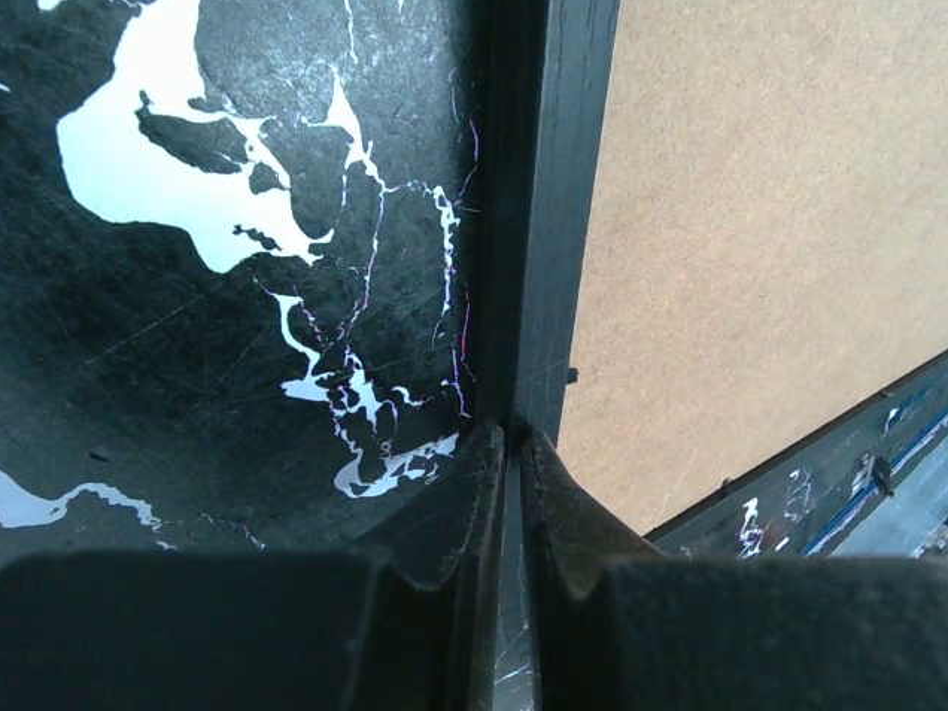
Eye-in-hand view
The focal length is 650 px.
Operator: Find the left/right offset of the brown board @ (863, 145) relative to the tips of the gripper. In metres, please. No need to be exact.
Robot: right 0.10 m
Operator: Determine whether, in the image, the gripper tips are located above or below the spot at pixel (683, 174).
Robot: below
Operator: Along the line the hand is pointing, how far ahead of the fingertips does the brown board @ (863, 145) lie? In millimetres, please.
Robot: approximately 80 mm
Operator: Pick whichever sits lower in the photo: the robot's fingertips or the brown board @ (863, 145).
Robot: the robot's fingertips
